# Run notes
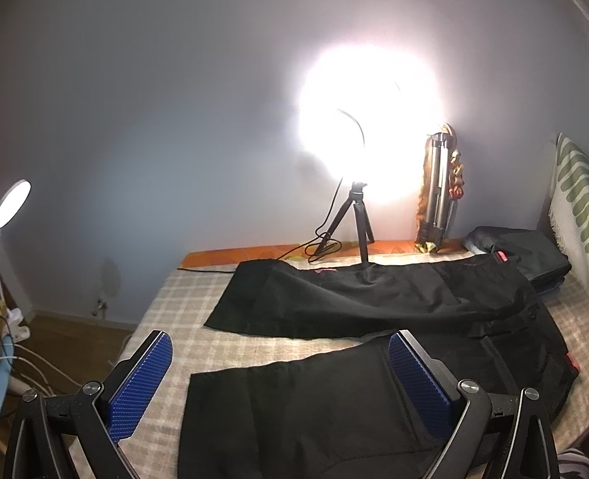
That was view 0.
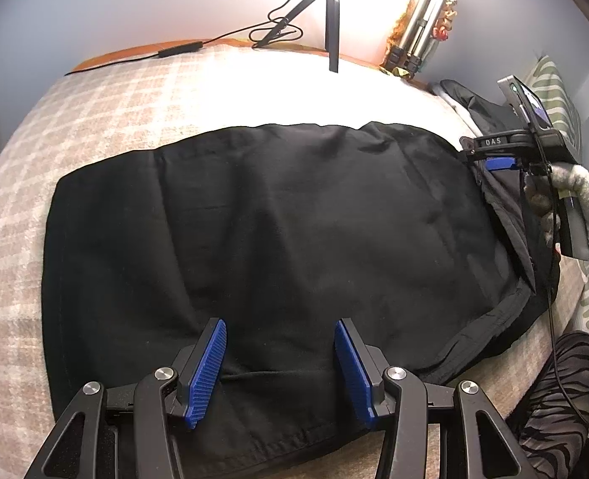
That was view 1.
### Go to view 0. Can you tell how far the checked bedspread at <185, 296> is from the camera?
511 mm

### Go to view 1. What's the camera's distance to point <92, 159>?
163 mm

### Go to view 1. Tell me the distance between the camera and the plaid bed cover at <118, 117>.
194 mm

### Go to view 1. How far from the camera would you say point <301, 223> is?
154 mm

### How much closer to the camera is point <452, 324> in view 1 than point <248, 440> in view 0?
97 mm

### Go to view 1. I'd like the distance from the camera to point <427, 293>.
149 mm

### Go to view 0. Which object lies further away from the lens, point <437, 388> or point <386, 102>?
point <386, 102>

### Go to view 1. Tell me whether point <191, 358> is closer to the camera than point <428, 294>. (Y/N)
Y

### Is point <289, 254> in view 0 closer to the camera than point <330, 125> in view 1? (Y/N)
N

